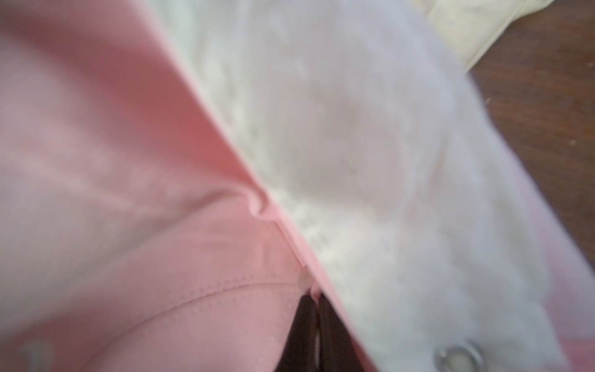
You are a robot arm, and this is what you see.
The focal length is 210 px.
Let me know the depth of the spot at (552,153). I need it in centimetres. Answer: 10.7
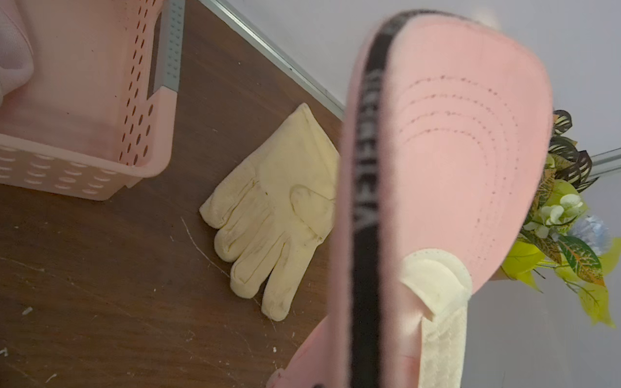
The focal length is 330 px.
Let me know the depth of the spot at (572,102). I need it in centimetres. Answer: 46.4
